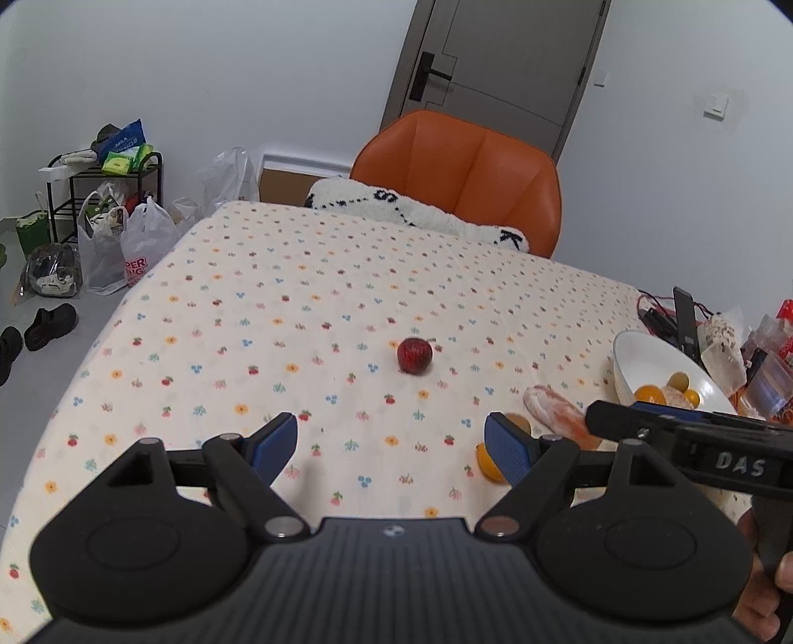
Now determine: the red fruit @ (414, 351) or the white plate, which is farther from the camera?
The white plate.
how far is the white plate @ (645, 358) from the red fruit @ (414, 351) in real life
272mm.
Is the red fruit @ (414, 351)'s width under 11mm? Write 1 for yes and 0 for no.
0
